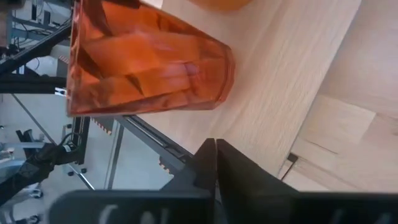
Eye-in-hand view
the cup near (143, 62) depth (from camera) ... 5.0 in
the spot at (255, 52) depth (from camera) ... 7.2 in
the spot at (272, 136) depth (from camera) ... 7.1 in
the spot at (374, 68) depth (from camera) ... 9.7 in
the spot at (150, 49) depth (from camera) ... 5.1 in
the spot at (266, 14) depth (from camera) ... 6.8 in
